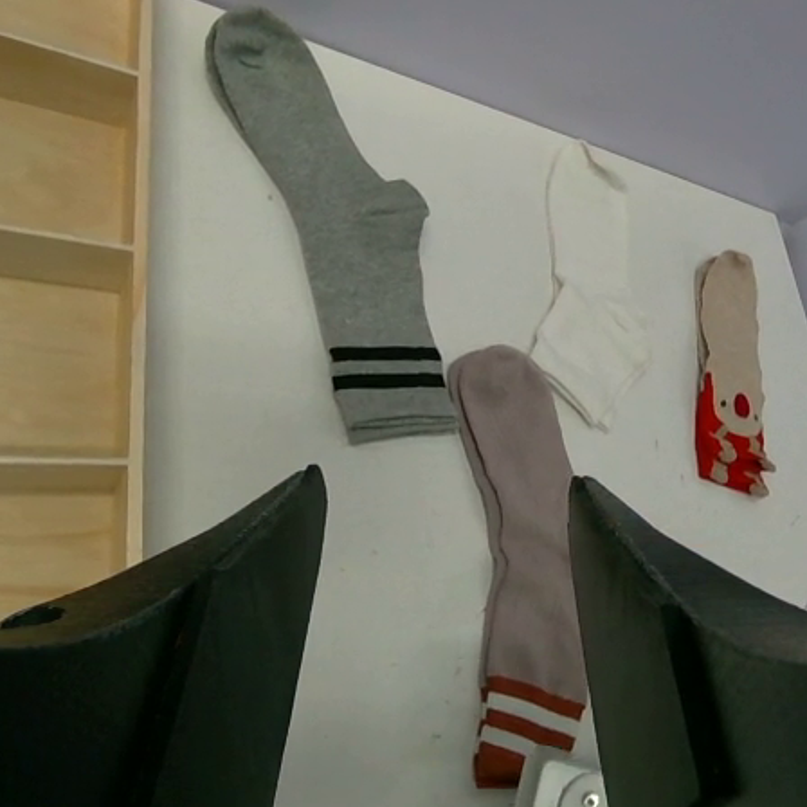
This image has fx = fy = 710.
> Should the robot move its gripper left or right to get away from the wooden tray located at <26, 62>?
Right
> gripper needs to avoid the taupe sock located at <534, 683> — move left or right?
Left
> Please identify whether the plain white sock located at <593, 353> or the dark grey sock located at <357, 218> is farther from the gripper's fingertips.
The plain white sock
> quick depth q: does the wooden tray located at <26, 62> need to go farther from the cam or closer to the cam to get to the plain white sock located at <593, 353>?
Farther
> From the taupe sock located at <534, 683>, which vertical direction in the image leads to the plain white sock located at <593, 353>? Say up or down.
Up
